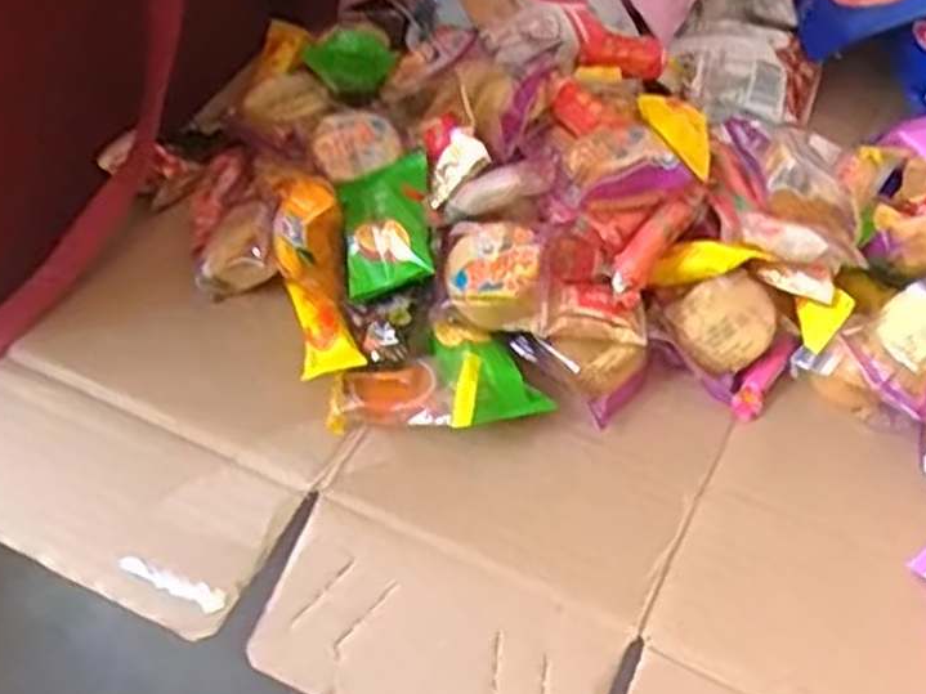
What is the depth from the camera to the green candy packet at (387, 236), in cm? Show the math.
Edge pixels: (381, 168), (393, 292)
Physical span across the view ≈ 5.2 cm
Apparent span = √((393 - 381)² + (292 - 168)²) = 125 px
Focal length ≈ 990 px
Depth = focal length × physical span / apparent span = 990 × 5.2 / 125 = 41.2 cm
